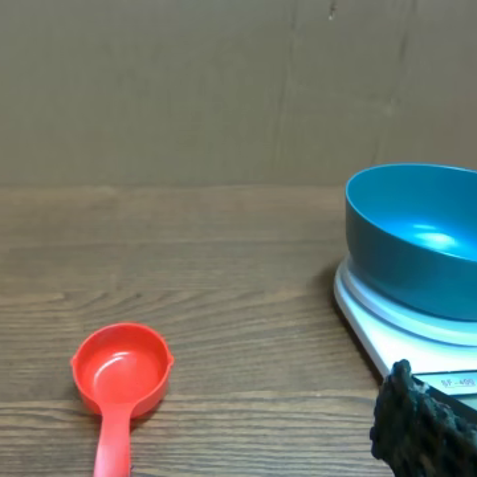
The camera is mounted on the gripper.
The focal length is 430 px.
Estimate the left/right move needed to align the gripper with the scoop at (121,362). Use cm.
Answer: Left 4.2cm
What's the left-right separation from the fingertips to the bowl at (468,244) (cm)?
Answer: Right 26.0cm
